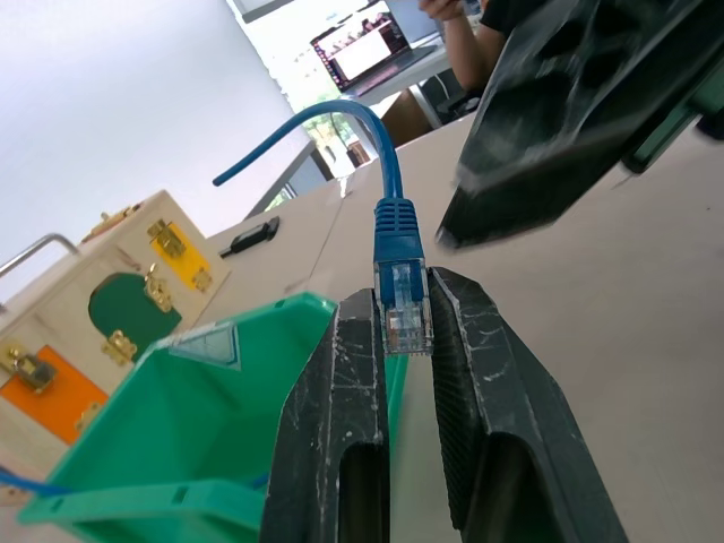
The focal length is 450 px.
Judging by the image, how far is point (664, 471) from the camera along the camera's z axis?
6.30 inches

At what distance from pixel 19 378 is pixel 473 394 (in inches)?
17.61

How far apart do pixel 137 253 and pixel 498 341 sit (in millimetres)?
530

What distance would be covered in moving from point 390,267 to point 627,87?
2.10 inches

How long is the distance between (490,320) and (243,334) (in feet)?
0.698

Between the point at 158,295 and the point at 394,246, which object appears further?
the point at 158,295

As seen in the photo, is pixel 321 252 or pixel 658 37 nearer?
pixel 658 37

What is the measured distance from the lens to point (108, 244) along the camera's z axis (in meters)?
0.491

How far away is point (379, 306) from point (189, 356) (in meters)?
0.232

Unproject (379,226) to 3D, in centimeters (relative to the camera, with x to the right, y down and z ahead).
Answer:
(0.4, -1.1, 10.4)

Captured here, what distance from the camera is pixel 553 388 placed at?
6.2 cm

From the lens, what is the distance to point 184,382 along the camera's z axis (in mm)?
298

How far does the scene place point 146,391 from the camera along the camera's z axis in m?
0.303

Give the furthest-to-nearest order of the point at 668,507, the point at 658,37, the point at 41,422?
the point at 41,422
the point at 668,507
the point at 658,37

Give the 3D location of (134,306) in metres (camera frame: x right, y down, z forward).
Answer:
(-0.251, 0.037, 0.492)

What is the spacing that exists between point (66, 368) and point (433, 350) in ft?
1.455

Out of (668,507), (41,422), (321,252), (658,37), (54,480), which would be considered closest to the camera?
(658,37)

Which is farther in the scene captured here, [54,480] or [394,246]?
[54,480]

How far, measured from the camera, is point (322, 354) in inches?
2.80

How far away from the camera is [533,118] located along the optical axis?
0.283 ft

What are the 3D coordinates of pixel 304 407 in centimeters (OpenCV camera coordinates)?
(-0.8, 1.9, 6.3)

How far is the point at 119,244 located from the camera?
1.659 feet

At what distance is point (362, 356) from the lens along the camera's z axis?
0.225 feet
